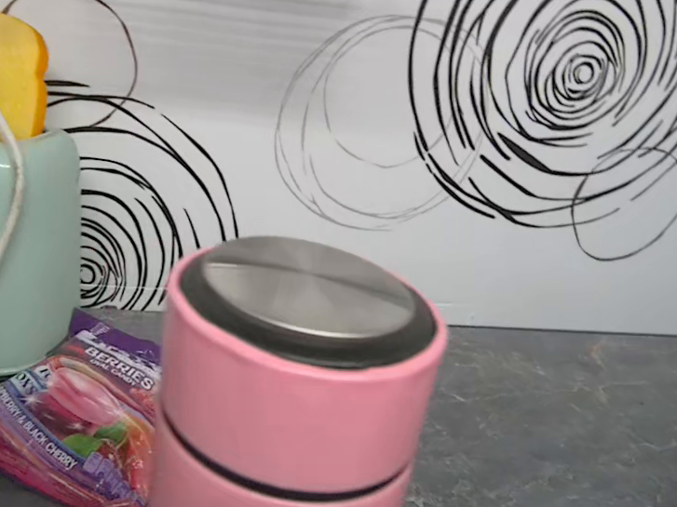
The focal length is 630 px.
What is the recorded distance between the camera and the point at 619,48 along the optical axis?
0.657 m

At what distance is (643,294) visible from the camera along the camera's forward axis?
0.774m

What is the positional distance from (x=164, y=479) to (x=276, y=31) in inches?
18.42

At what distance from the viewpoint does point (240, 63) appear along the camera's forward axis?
54.8 cm

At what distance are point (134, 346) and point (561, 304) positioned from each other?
1.566ft

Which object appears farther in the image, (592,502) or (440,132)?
(440,132)

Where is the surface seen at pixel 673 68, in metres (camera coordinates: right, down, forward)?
(0.307, -0.167, 0.682)

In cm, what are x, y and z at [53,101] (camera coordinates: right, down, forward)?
(-25.0, -12.5, 50.6)

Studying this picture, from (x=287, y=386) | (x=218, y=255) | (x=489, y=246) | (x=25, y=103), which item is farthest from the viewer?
(x=489, y=246)

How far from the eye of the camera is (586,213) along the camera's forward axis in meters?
0.716

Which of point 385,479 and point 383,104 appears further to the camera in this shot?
point 383,104

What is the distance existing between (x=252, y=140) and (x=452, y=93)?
0.630 ft

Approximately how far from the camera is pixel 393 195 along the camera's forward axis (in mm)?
644

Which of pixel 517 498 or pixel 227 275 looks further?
pixel 517 498

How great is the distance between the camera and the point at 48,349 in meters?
0.419

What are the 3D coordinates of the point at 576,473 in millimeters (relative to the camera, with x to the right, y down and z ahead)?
(161, 147, 497)

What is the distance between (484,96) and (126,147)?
341 millimetres

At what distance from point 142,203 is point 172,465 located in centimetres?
46.3

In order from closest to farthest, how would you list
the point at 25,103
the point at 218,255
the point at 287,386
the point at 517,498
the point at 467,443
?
the point at 287,386
the point at 218,255
the point at 25,103
the point at 517,498
the point at 467,443

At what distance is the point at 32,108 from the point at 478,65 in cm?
40.4

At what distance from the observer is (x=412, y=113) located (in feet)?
2.029

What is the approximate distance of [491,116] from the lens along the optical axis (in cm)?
64.5

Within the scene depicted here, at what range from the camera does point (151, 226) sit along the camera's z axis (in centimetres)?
57.8
